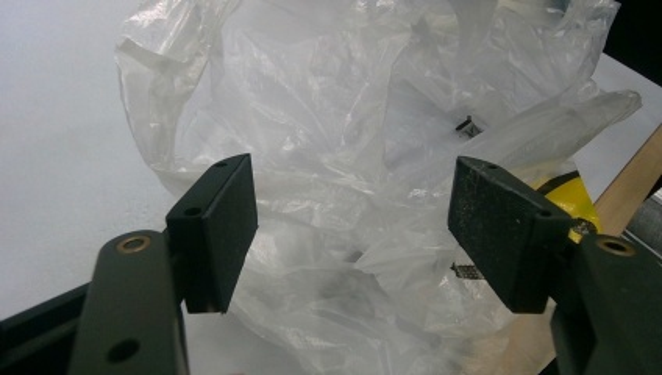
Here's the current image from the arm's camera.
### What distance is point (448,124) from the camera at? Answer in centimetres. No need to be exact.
29 cm

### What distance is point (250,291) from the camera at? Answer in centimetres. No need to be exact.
17 cm

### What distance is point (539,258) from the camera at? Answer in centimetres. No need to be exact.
7 cm

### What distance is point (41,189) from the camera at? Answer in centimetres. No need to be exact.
18 cm

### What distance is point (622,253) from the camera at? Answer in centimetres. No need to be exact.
7 cm

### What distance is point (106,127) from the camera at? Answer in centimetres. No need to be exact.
21 cm

